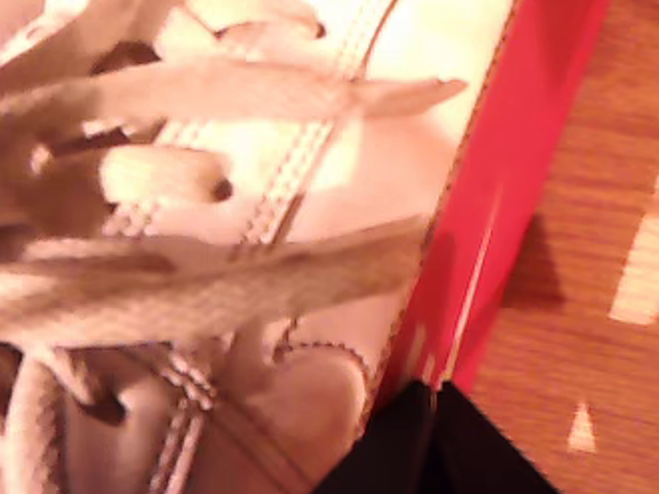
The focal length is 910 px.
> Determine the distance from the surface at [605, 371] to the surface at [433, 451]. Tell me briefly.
Looks like 8.7 cm.
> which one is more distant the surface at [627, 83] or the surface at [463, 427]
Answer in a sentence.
That's the surface at [627, 83].
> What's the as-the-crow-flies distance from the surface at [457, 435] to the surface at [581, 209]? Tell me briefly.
~9.4 cm
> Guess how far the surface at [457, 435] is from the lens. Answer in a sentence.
The camera is 11.1 cm from the surface at [457, 435].
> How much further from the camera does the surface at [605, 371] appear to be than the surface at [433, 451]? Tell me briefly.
Roughly 7.5 cm farther from the camera.
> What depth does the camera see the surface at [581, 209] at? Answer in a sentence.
The surface at [581, 209] sits about 19.0 cm away.
